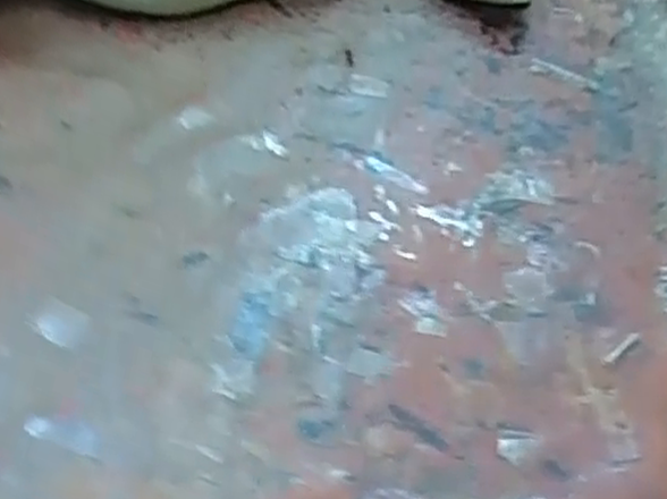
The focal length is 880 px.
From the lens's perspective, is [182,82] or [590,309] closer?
[590,309]

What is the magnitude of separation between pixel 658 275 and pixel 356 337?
0.184 meters

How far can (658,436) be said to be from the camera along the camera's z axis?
0.433 meters

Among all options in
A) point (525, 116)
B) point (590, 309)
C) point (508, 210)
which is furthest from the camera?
point (525, 116)

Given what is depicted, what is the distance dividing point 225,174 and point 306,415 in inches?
7.18

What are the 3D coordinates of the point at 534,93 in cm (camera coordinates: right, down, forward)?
(14.1, -10.9, 62.6)

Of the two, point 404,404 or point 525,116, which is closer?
point 404,404

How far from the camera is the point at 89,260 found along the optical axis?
0.483 meters

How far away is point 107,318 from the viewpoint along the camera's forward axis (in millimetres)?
455

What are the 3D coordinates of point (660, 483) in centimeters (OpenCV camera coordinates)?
(15.1, 10.8, 41.4)

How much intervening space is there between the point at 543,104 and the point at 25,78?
356 millimetres

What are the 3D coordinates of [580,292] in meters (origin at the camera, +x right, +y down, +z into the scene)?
(0.137, 0.024, 0.499)

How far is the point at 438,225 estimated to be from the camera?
0.527 metres

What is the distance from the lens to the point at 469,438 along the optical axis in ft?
1.392

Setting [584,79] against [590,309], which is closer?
[590,309]

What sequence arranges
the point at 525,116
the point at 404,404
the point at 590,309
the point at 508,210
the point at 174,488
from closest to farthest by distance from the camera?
the point at 174,488 < the point at 404,404 < the point at 590,309 < the point at 508,210 < the point at 525,116

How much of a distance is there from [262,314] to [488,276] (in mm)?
132

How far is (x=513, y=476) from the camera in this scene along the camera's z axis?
0.411 metres

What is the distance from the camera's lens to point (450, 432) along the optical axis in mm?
426

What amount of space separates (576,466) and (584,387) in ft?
0.162

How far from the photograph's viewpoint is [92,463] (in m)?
0.391

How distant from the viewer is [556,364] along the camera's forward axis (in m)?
0.462

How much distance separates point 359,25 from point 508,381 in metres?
0.342
